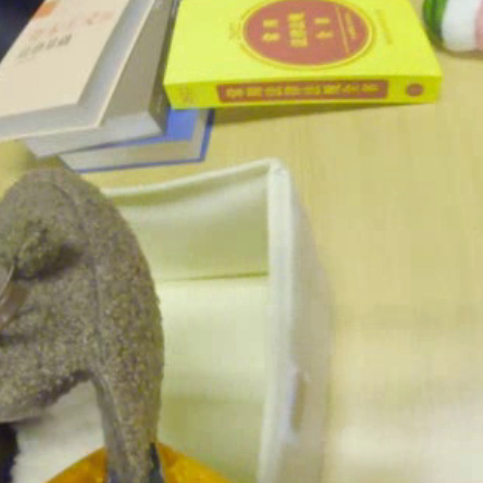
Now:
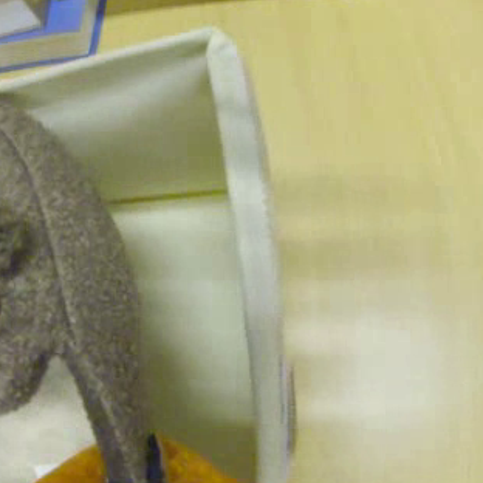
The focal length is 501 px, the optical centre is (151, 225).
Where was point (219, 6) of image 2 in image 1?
[303, 119]
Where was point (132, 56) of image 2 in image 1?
[216, 181]
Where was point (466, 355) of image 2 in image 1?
[477, 407]
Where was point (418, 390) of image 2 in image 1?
[433, 434]
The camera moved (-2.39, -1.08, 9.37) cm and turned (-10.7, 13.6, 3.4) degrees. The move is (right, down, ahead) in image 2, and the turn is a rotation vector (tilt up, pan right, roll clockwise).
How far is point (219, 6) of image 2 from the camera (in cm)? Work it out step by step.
In image 1: (303, 119)
Lens distortion: too large to triangulate
Estimated depth ≈ 37.2 cm
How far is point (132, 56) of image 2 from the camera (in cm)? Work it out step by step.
In image 1: (216, 181)
Lens distortion: too large to triangulate
Estimated depth ≈ 15.6 cm
